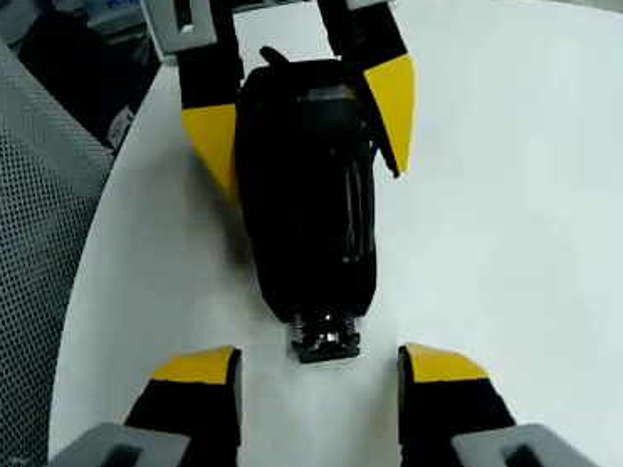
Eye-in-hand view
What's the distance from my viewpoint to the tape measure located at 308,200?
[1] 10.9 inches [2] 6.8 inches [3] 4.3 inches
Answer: 3
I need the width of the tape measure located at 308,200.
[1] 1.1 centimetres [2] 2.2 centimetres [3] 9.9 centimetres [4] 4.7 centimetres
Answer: 4
